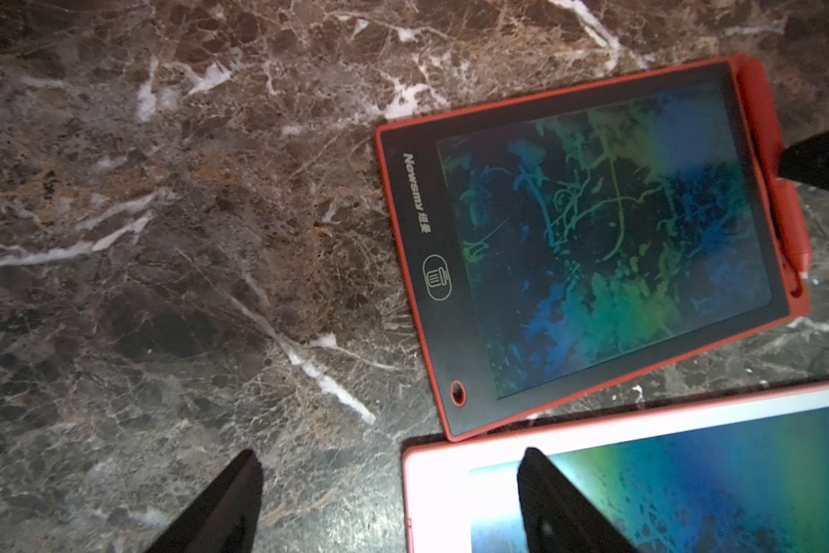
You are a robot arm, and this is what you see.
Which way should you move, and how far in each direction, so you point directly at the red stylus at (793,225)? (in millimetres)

228 right; 21 up

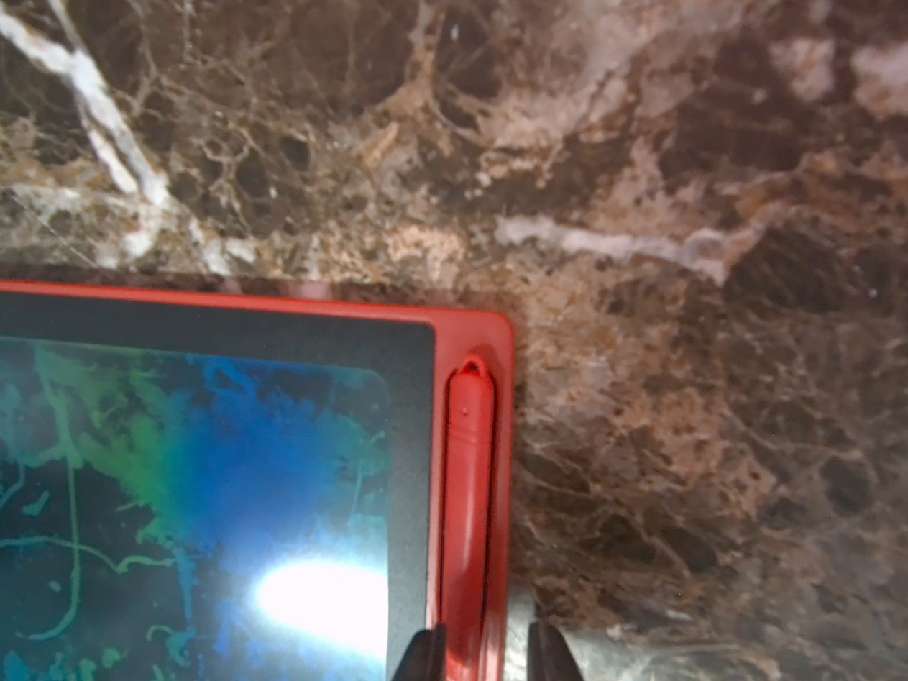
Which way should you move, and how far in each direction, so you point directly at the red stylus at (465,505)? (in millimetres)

3 left; 24 up

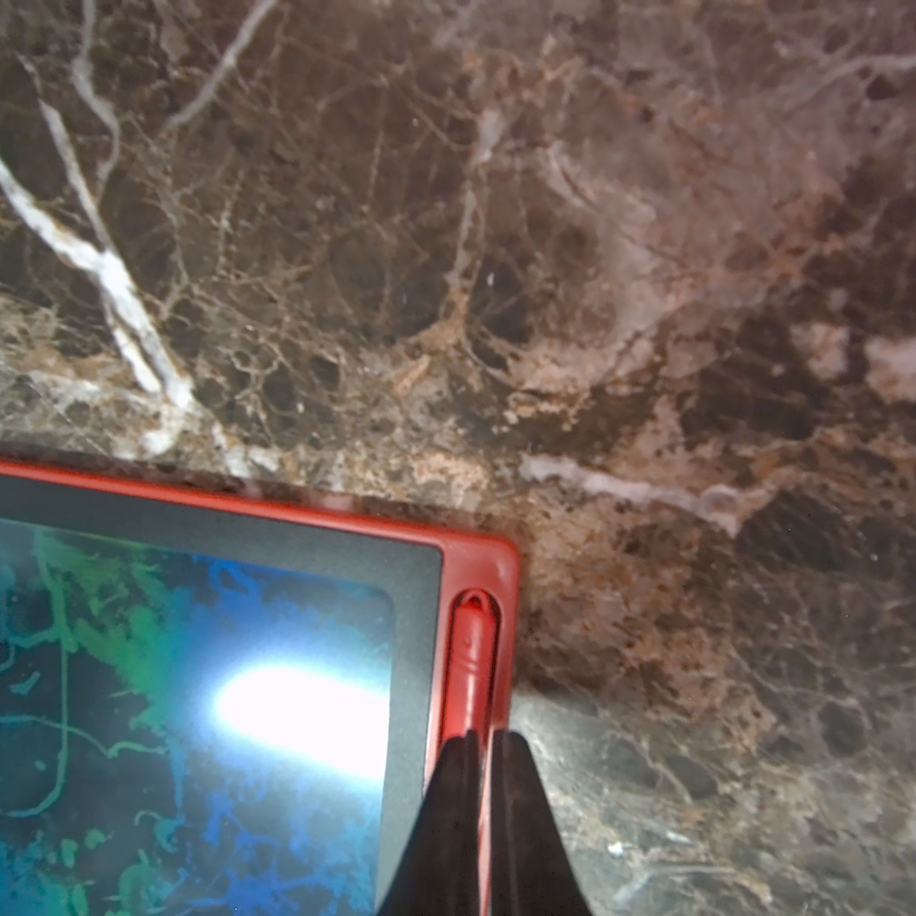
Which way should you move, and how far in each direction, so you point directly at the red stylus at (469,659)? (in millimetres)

2 left; 9 up

